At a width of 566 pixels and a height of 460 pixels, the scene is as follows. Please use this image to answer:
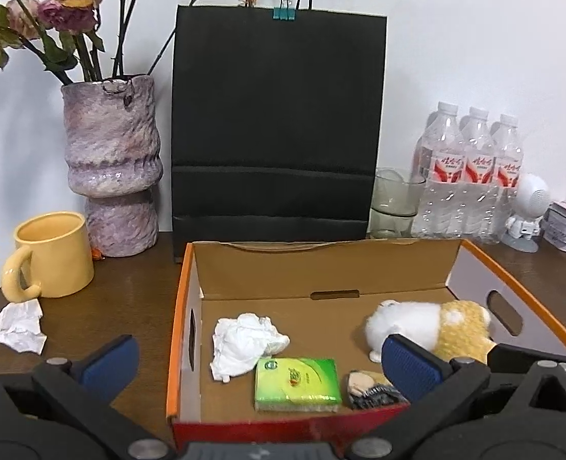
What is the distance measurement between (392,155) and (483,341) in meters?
0.373

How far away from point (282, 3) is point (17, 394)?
1.817 feet

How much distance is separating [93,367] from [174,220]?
1.267 ft

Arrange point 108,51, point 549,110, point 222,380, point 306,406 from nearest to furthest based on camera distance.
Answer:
point 306,406, point 222,380, point 108,51, point 549,110

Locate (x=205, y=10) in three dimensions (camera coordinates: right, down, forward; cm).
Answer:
(-8.8, -26.0, 39.2)

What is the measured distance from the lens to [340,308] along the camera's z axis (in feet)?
1.372

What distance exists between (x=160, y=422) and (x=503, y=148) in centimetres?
61.7

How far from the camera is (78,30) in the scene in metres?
0.319

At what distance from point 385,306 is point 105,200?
366mm

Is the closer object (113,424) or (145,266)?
(113,424)

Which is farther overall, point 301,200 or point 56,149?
point 56,149

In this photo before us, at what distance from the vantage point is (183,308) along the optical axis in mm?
285

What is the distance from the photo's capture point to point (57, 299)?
393mm

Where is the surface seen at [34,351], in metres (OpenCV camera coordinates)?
(-0.244, 0.119, 0.305)

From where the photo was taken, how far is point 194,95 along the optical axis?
423 mm

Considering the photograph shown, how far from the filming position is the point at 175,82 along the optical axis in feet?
1.357

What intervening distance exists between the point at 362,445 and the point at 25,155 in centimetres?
66.6

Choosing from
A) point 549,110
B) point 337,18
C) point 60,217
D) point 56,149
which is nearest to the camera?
point 337,18

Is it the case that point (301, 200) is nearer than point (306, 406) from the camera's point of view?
No

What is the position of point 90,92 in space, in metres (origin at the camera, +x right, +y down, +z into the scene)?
(-0.223, -0.165, 0.388)

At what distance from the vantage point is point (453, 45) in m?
0.521

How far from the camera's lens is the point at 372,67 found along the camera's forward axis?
41.9 cm

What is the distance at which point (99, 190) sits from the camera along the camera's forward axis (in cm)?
43.5
